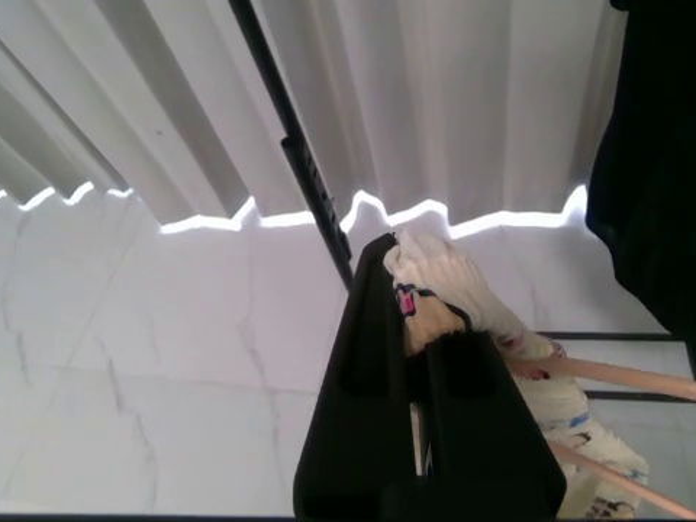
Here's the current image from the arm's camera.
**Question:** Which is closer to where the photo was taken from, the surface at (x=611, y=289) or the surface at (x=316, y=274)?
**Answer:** The surface at (x=611, y=289), it seems.

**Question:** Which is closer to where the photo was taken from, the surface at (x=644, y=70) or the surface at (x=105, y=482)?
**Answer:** The surface at (x=644, y=70), it seems.

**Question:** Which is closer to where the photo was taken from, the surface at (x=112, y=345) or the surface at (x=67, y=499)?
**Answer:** The surface at (x=67, y=499), it seems.

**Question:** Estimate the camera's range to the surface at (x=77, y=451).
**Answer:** About 1213mm from the camera.

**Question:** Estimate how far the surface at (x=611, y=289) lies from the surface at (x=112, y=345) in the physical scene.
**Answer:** The distance is about 1376mm.

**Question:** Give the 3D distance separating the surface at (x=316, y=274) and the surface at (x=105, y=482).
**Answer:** It's about 743mm.

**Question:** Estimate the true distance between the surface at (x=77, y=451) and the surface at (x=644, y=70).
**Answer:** The distance is about 1436mm.

